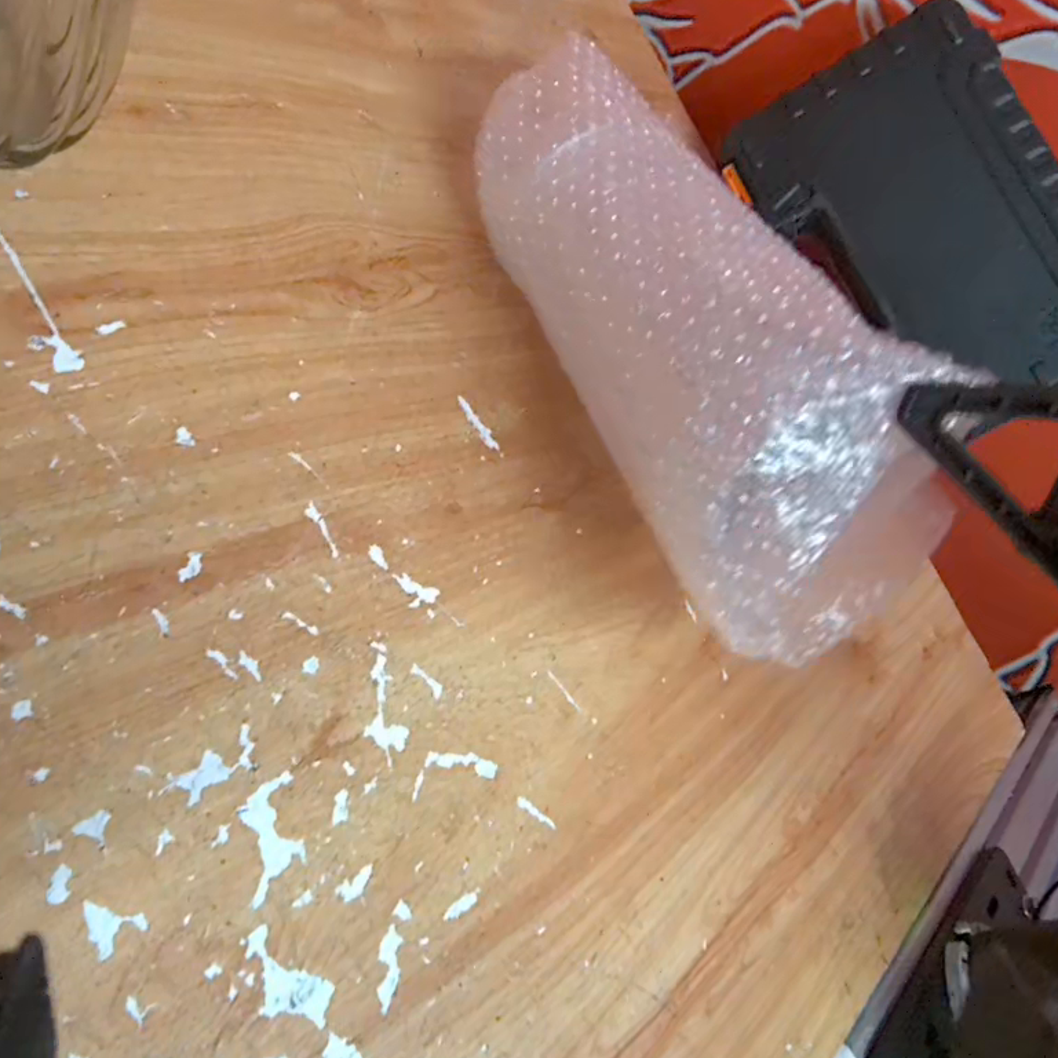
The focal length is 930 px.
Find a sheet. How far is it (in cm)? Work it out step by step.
Pixel: (682, 346)
Opposite edges: (476, 191), (922, 564)
Size in the image = sqrt((922 - 476)**2 + (564 - 191)**2) = 581 px
True size ~ 24.8 cm
Depth = focal length * true size / size in the image = 930 * 24.8 / 581 = 39.7 cm
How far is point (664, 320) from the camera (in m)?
0.372
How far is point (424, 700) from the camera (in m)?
0.332
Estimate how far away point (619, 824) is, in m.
0.366
